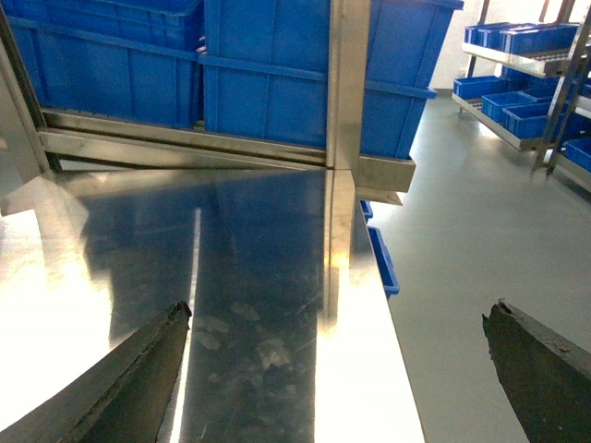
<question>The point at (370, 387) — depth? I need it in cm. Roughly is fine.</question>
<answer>31</answer>
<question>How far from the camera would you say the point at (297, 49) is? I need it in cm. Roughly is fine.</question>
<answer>71</answer>
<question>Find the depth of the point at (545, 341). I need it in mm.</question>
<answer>79</answer>
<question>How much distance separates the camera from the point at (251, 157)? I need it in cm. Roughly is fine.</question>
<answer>77</answer>
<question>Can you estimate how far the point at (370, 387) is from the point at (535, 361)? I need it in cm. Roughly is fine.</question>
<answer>26</answer>
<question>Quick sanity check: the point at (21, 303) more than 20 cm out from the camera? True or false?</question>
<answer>true</answer>
